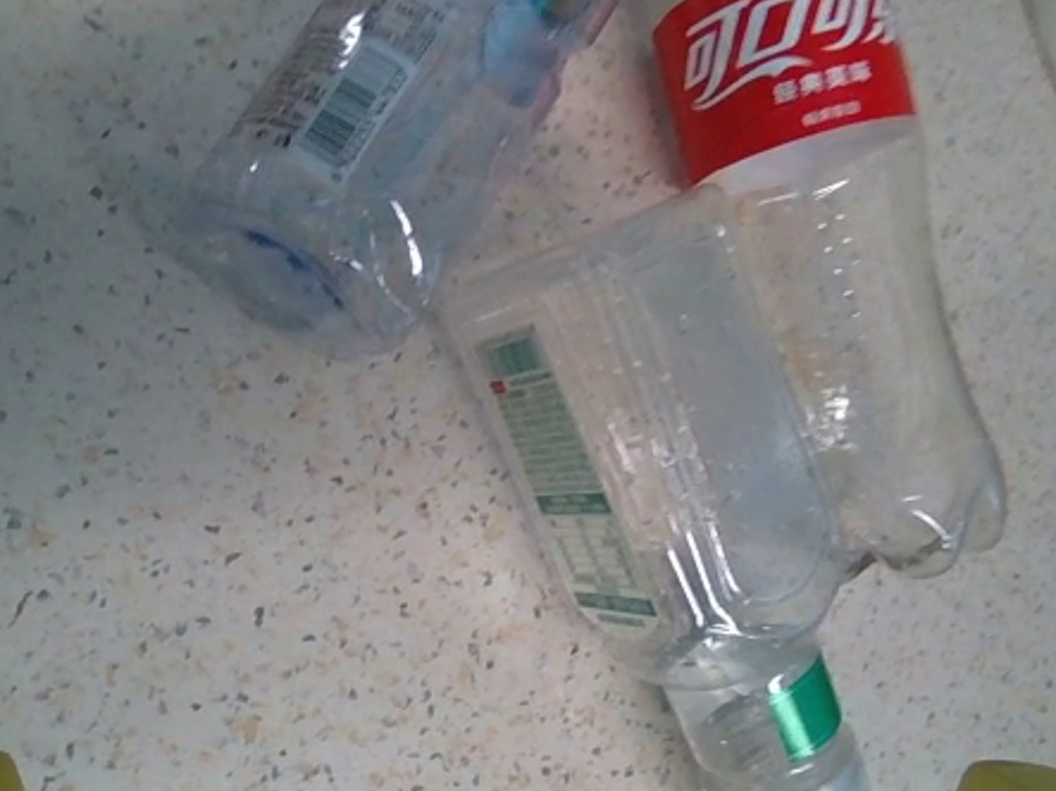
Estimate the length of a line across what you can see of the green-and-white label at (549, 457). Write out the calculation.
Actual span ≈ 7.4 cm
Endpoints: (498, 340), (627, 632)
Span in pixels = √((627 - 498)² + (632 - 340)²) = 319 px
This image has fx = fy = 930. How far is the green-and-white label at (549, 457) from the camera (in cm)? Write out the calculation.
Depth = focal length × actual span / span in pixels = 930 × 7.4 / 319 = 21.6 cm
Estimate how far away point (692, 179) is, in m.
0.26
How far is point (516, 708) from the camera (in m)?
0.24
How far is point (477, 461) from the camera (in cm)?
23.7
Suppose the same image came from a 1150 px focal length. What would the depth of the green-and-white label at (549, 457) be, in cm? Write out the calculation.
Depth = focal length × actual span / span in pixels = 1150 × 7.4 / 319 = 26.7 cm
